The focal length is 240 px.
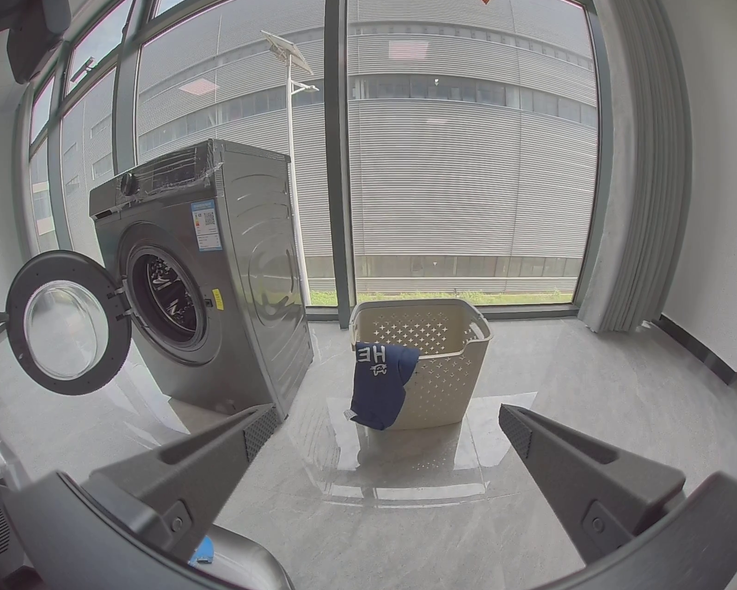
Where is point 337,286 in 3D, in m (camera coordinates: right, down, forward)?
(-0.155, -0.042, 1.204)

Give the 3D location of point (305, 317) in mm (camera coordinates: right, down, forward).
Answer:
(-257, 90, 962)

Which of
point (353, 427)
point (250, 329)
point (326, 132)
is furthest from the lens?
point (326, 132)

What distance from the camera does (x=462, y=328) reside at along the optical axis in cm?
77.4

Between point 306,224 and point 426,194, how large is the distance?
2.055 feet

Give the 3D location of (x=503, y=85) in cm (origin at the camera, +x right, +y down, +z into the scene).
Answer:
(64.5, -101.8, 81.4)

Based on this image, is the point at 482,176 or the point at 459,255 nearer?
the point at 482,176

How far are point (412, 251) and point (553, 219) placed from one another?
0.845 meters

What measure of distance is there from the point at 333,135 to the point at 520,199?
990 mm

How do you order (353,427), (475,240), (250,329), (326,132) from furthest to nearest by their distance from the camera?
(475,240) → (326,132) → (353,427) → (250,329)

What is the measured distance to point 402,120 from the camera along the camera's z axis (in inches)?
37.66

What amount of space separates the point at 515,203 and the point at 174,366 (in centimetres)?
166.6

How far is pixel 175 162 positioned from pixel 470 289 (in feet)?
4.595

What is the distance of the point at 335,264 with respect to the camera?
1.159m

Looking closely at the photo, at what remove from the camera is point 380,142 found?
39.92 inches

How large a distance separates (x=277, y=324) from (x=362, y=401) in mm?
350

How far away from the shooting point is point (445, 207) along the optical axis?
1126 millimetres

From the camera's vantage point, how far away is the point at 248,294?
571 mm

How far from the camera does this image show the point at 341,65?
0.791 meters

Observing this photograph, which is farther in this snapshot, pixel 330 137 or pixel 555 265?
pixel 555 265

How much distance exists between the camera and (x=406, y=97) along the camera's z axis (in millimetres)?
903

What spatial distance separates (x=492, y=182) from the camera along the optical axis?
3.431 ft
